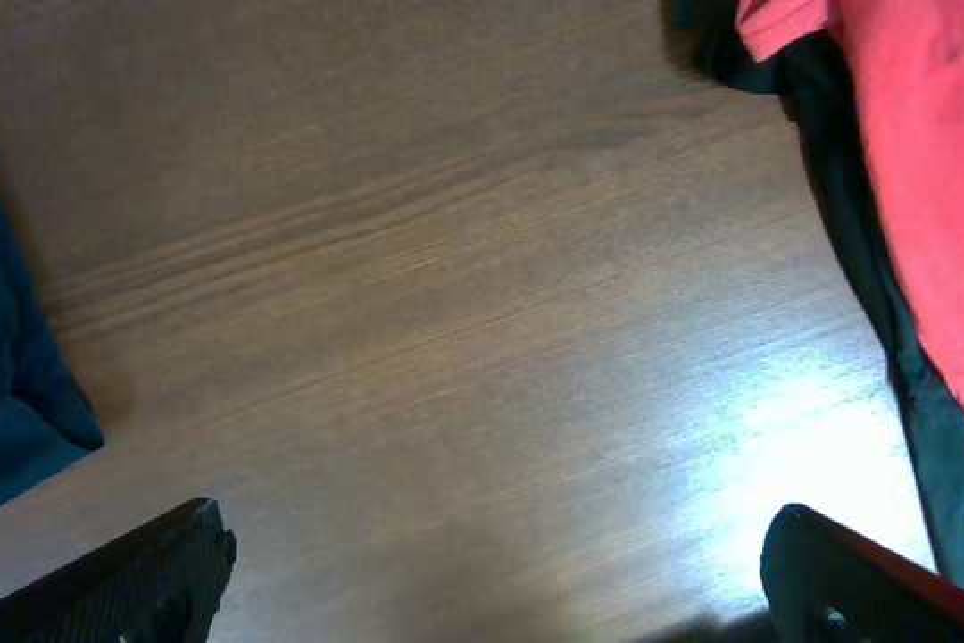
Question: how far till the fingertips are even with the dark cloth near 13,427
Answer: 195 mm

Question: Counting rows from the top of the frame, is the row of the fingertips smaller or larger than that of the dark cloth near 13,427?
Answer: larger

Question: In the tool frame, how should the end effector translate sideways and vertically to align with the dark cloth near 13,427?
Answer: 272 mm to the left, then 118 mm down

